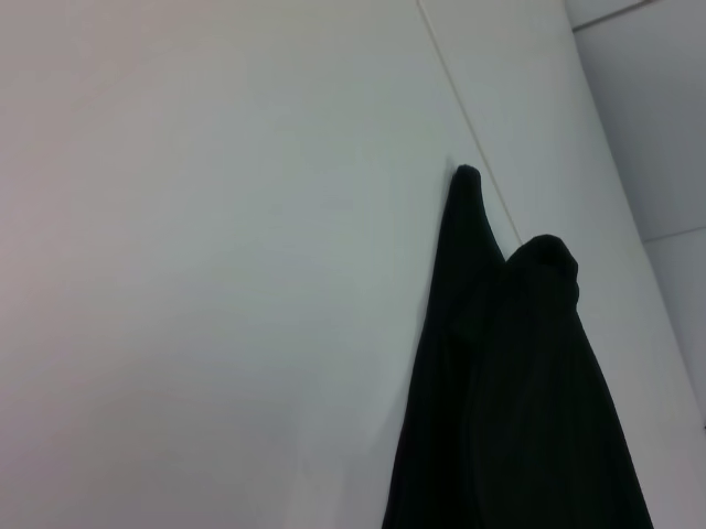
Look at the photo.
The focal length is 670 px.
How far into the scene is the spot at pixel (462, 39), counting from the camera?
From the viewpoint of this photo, the spot at pixel (462, 39) is 41 centimeters away.
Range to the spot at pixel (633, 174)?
The distance from the camera to the spot at pixel (633, 174) is 100 centimeters.
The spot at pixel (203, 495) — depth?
The estimated depth of the spot at pixel (203, 495) from the camera is 14 centimeters.
